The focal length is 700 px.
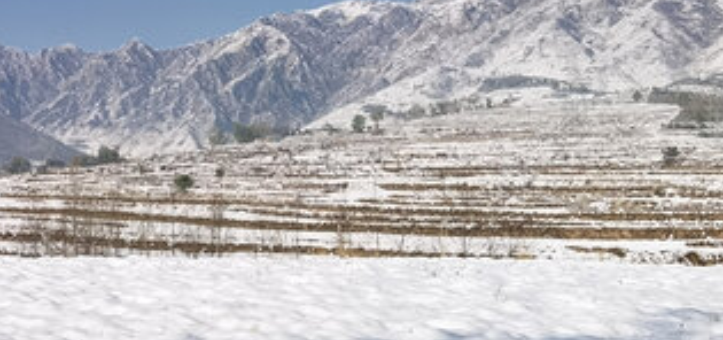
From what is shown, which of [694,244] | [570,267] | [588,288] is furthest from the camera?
[694,244]

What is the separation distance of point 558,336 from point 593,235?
135ft

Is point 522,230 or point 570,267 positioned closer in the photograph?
point 570,267

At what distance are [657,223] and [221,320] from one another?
174 ft

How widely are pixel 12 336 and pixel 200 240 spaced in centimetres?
4318

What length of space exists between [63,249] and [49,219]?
98.9 ft

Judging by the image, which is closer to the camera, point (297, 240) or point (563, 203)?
point (297, 240)

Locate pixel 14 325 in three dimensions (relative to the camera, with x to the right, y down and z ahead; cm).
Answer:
(-452, 200, 861)

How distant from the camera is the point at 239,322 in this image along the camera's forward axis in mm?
9638

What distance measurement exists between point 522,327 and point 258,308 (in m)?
3.76

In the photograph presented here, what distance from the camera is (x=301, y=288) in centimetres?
1294

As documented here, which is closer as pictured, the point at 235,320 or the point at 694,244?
the point at 235,320

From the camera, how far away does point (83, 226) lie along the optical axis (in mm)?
54748

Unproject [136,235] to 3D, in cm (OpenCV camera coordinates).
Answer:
(-1832, 520, 5440)

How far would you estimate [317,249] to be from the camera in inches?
1696

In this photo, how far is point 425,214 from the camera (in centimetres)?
7014

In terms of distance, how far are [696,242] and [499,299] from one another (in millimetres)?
34692

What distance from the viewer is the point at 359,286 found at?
44.8ft

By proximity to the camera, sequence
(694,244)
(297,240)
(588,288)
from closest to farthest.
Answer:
(588,288), (694,244), (297,240)

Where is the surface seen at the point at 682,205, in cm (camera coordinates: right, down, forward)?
(2901, 290, 7195)

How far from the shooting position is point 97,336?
27.6 feet

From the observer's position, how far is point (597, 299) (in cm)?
1341

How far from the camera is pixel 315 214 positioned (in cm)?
7275
